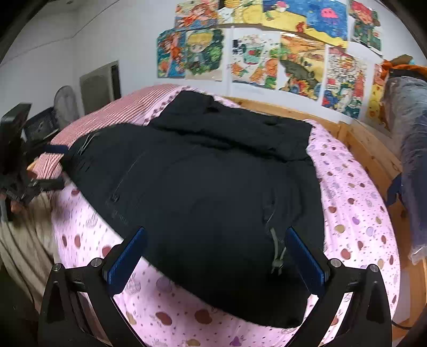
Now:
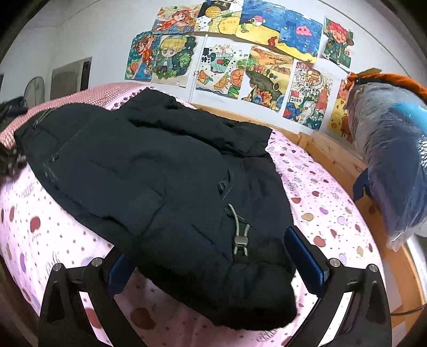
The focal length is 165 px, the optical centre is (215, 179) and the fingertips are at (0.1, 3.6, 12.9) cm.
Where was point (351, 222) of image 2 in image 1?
[378, 233]
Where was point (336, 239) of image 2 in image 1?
[361, 251]
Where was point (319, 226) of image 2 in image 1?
[348, 239]
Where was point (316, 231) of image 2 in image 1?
[345, 244]
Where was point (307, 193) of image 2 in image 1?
[343, 202]
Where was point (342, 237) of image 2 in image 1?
[367, 249]
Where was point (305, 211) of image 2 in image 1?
[338, 222]
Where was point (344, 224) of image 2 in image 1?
[371, 235]
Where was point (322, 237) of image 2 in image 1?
[348, 250]
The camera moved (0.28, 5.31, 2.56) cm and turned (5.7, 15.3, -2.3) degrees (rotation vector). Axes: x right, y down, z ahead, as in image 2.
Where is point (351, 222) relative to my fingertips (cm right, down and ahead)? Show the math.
In image 1: (378, 233)
Lens distortion: too large to triangulate
Depth ≈ 20.0 cm
Right of the camera ≈ 23.1 cm
Down from the camera ≈ 7.2 cm
From the fingertips = (right, down, depth) − fingertips = (23.1, 7.2, 20.0) − (0.1, 3.6, 12.9) = (23.0, 3.6, 7.1) cm
Between the fingers? no
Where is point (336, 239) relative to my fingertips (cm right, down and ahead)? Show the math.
In image 1: (361, 251)
Lens distortion: too large to triangulate
Depth ≈ 16.6 cm
Right of the camera ≈ 16.4 cm
Down from the camera ≈ 8.1 cm
From the fingertips = (right, down, depth) − fingertips = (16.4, 8.1, 16.6) − (0.1, 3.6, 12.9) = (16.3, 4.5, 3.7) cm
Between the fingers? no
